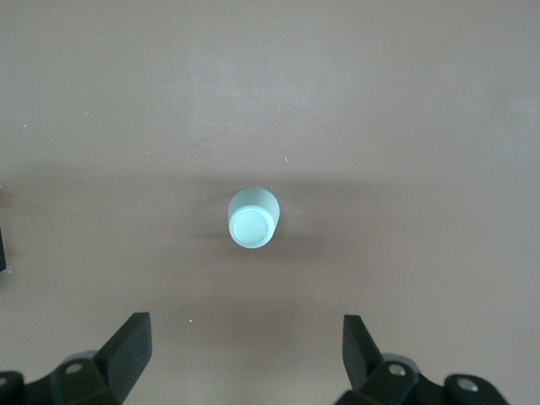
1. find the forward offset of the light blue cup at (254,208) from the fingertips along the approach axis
9.4 inches
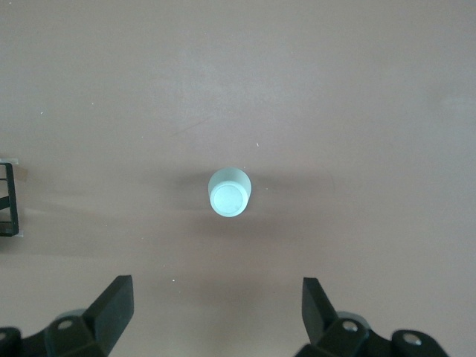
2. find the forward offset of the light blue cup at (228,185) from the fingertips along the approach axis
10.4 inches
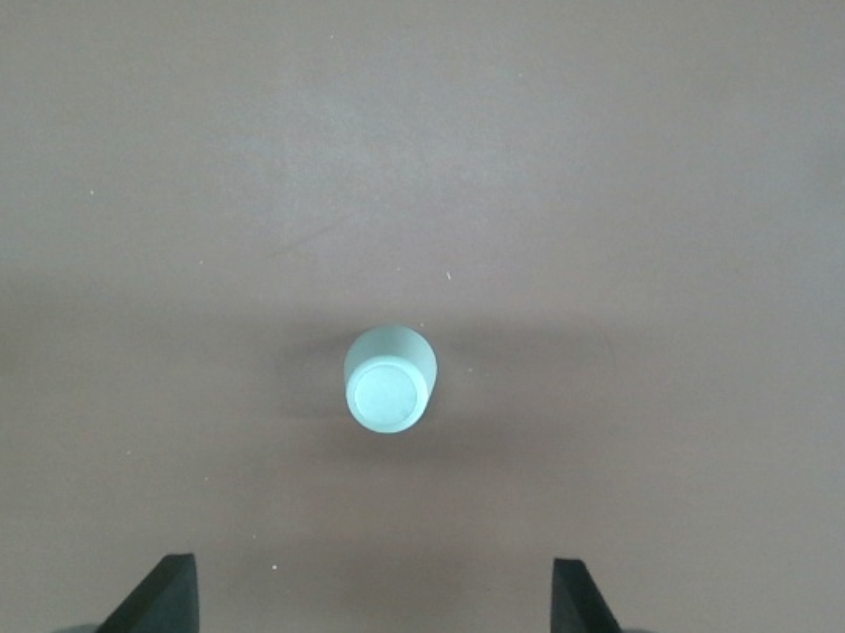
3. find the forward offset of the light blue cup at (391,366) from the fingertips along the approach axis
9.9 inches
